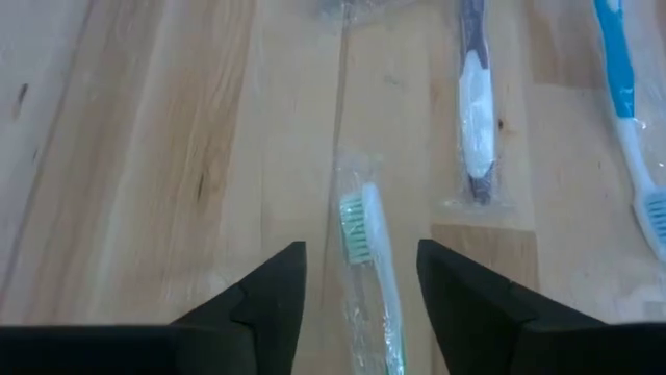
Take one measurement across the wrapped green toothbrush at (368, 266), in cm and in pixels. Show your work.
Actual span ≈ 1.9 cm
Edges: (344, 269), (391, 264)
Apparent span = √((391 − 344)² + (269 − 264)²) = 47 px
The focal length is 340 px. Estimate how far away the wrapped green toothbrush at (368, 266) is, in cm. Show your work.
Depth = focal length × actual span ÷ apparent span = 340 × 1.9 ÷ 47 = 13.7 cm
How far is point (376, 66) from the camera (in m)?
0.161
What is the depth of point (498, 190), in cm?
14.8
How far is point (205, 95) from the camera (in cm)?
15.1
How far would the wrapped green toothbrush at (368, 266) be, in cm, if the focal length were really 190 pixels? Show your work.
Depth = focal length × actual span ÷ apparent span = 190 × 1.9 ÷ 47 = 7.7 cm
